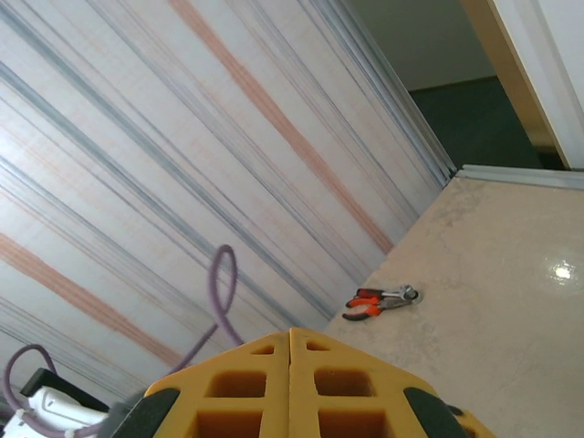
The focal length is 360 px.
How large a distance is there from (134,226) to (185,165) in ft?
0.503

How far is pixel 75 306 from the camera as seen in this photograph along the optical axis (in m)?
0.679

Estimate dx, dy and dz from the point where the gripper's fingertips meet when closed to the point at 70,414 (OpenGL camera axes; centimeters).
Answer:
(-22.0, -16.4, -26.2)

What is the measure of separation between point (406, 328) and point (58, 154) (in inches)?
27.48

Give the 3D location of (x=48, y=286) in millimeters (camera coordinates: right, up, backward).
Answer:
(-443, -127, -656)

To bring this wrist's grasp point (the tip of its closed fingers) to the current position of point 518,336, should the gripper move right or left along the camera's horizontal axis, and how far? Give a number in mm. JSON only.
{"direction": "right", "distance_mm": 337}

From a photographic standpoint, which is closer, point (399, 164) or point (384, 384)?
point (384, 384)

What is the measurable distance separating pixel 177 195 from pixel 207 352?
0.357 meters

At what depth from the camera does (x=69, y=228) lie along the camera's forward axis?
65.0 centimetres

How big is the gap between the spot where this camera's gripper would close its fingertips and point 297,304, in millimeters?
783

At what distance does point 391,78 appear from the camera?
0.801 meters

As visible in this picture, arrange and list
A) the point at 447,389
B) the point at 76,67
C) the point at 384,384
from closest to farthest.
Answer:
the point at 384,384
the point at 447,389
the point at 76,67

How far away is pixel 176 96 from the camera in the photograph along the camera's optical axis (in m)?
0.674

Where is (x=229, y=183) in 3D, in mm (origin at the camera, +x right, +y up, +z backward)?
(-125, 68, -744)

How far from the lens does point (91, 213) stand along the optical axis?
2.162 feet

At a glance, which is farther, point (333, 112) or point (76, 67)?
point (333, 112)

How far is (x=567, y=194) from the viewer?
2.077 feet

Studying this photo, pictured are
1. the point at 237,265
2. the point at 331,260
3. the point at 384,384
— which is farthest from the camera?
the point at 331,260

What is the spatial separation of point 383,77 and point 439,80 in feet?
8.473

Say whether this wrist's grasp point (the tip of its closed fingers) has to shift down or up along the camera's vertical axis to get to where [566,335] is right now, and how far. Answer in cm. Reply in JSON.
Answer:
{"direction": "down", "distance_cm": 12.8}

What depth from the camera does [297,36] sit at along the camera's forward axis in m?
0.735

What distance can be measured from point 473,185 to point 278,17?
55.5 centimetres

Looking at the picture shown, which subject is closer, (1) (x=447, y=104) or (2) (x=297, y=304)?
(2) (x=297, y=304)

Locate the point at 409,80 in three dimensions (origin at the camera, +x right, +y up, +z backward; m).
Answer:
(1.090, 1.242, -3.265)

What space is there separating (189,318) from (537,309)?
2.081 feet

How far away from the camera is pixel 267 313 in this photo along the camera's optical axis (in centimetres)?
83.3

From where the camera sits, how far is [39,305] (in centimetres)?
65.6
